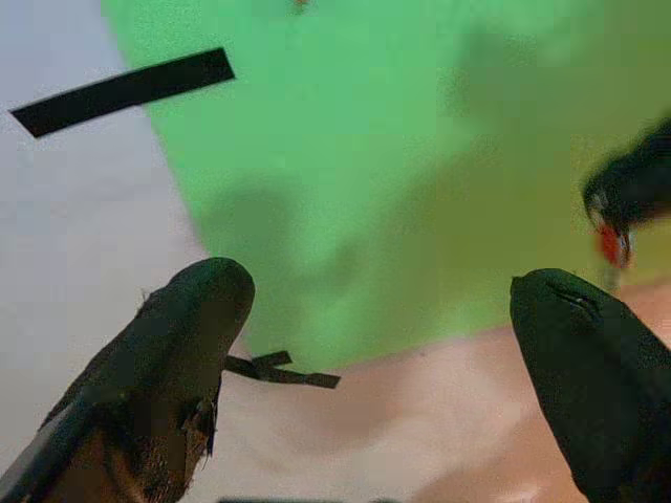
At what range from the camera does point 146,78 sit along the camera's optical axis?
0.223 metres

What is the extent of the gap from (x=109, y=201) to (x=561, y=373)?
25.5 centimetres

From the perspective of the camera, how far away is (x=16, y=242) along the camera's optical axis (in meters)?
0.255

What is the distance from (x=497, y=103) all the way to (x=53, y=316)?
1.053 ft

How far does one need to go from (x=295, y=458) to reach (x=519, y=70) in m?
0.379

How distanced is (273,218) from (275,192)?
0.018 metres

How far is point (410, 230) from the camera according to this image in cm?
30.3

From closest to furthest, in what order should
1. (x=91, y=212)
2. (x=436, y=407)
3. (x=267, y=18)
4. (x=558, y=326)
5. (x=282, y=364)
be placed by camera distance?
(x=558, y=326), (x=267, y=18), (x=91, y=212), (x=282, y=364), (x=436, y=407)

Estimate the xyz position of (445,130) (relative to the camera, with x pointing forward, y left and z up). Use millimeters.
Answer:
(268, -65, 76)

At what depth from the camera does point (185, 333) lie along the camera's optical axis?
0.070 m

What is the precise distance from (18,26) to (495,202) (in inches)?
11.38

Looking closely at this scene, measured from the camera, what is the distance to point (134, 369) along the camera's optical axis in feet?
0.203

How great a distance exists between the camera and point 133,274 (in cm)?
28.2

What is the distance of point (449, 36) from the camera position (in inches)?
9.46

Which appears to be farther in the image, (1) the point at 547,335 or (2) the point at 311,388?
(2) the point at 311,388

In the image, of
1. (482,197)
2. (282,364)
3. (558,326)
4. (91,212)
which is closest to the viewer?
(558,326)

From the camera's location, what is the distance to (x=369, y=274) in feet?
1.038

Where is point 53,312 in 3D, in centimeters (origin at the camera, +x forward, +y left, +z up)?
(28.5, 19.2, -4.1)

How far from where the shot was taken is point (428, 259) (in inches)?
12.56

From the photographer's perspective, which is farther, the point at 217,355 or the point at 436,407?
the point at 436,407

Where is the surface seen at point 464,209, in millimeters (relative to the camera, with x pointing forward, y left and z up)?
(301, -87, 30)

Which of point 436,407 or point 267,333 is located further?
point 436,407

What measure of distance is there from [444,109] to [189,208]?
0.167 metres
